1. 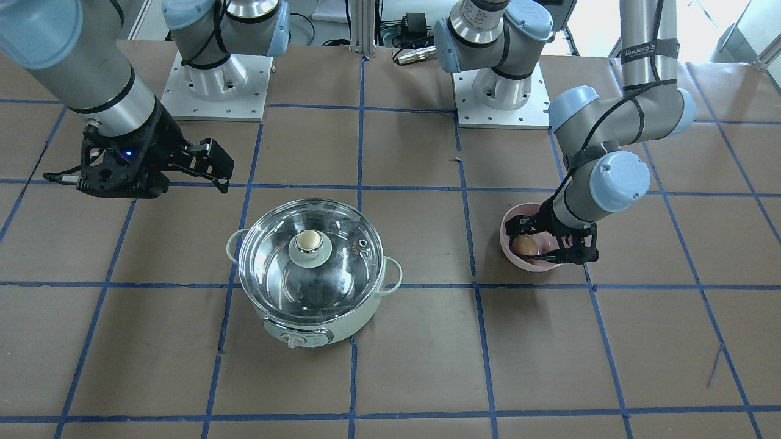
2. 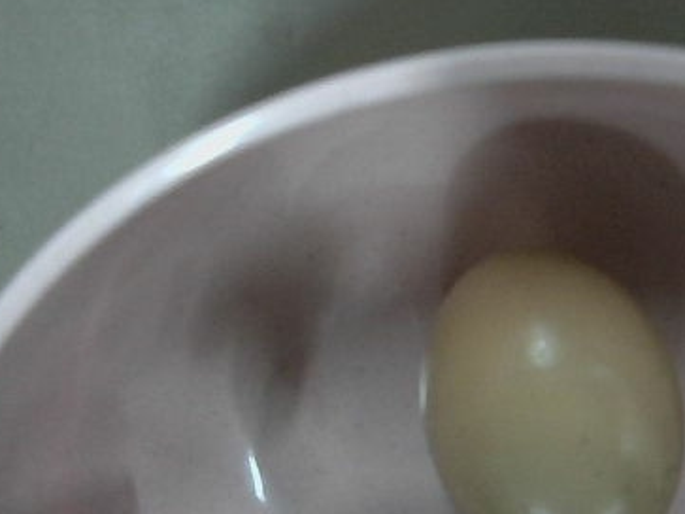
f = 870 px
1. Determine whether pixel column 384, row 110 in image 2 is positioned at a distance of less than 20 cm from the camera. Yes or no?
yes
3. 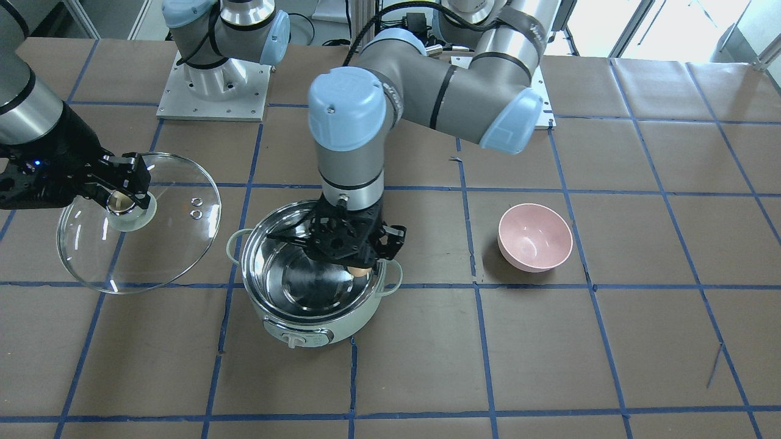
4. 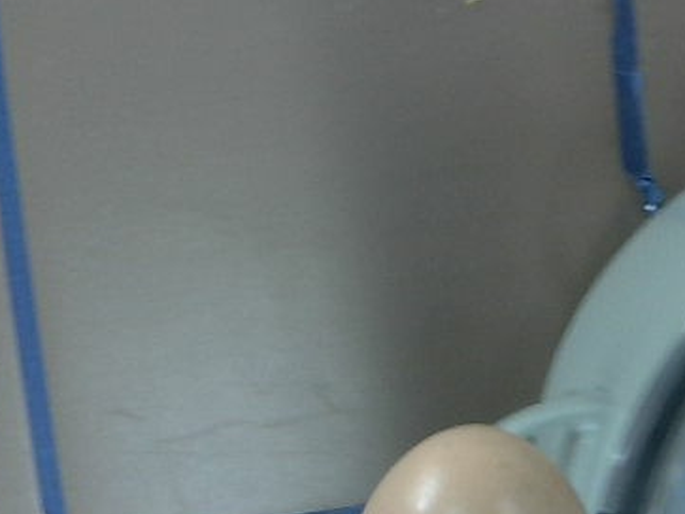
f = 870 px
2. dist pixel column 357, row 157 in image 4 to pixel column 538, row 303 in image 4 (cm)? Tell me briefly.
Roughly 8.7 cm in a straight line.
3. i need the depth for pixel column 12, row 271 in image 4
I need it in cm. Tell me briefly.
It's about 35.2 cm away.
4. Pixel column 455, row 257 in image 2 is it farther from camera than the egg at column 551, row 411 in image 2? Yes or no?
yes
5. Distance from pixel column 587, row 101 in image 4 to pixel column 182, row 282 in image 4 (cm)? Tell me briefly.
It's about 16.8 cm.
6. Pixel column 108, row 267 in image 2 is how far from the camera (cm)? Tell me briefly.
13.9 cm or so.
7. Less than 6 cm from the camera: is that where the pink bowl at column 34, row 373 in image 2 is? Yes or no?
no
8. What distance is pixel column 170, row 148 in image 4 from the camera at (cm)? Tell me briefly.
Close to 33.9 cm.
